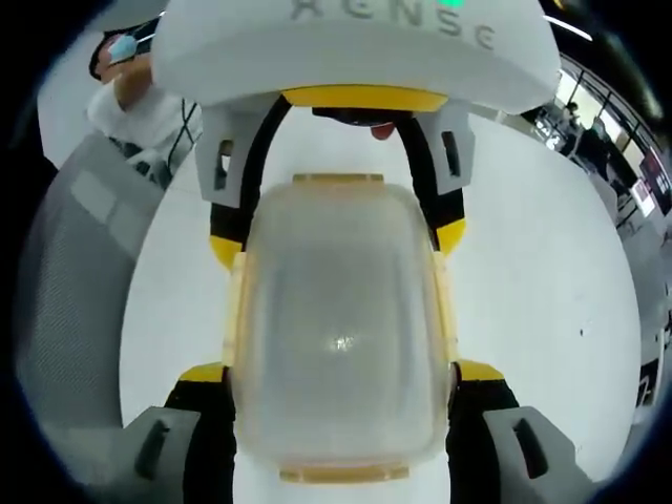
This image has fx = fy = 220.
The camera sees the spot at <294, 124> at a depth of 299 millimeters.
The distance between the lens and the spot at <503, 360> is 154 millimeters.
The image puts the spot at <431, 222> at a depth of 113 millimeters.
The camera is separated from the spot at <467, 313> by 176 millimeters.
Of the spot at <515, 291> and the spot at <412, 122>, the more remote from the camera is the spot at <515, 291>.
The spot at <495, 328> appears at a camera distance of 169 millimeters.
